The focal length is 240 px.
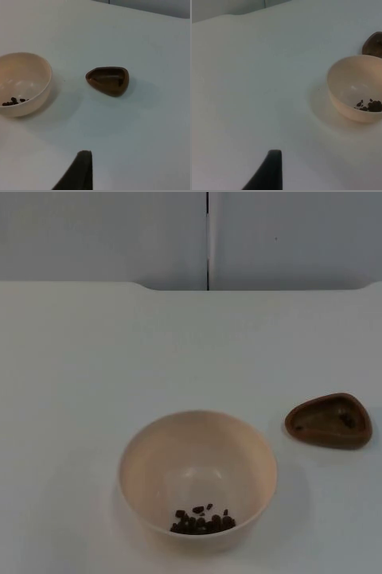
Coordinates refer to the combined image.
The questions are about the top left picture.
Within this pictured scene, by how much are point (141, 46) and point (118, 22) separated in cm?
12.3

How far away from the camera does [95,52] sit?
0.61 m

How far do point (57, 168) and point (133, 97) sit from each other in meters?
0.21

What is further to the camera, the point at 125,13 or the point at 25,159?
the point at 125,13

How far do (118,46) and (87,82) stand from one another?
158 mm

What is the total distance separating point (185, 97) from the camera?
0.50 meters

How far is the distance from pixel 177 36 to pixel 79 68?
0.28 meters

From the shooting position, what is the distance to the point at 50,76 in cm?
45.2

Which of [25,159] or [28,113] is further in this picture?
[28,113]

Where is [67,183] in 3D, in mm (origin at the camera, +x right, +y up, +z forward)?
(-10, -31, 86)

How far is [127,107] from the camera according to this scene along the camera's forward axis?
48.6 centimetres

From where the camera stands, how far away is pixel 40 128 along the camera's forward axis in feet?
1.52

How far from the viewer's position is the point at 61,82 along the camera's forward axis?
1.785ft

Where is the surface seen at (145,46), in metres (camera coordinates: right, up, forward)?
(0.129, 0.123, 0.616)

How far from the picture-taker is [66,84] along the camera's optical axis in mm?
538

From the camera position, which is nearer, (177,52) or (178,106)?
(178,106)

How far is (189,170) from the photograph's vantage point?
0.39 meters
